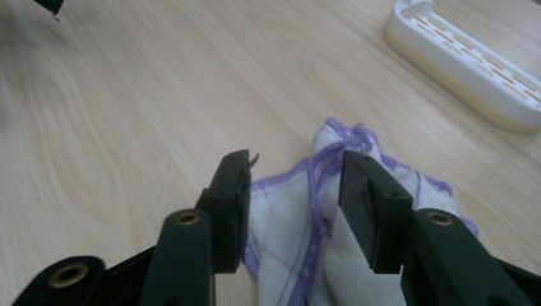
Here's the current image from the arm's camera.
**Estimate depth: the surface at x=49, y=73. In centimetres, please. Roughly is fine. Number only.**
20

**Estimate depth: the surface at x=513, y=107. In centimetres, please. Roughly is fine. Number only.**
21

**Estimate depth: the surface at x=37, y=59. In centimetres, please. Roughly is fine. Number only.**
21

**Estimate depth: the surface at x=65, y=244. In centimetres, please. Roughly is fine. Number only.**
14

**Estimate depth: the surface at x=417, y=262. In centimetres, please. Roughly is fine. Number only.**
7

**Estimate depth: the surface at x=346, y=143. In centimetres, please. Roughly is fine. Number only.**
18

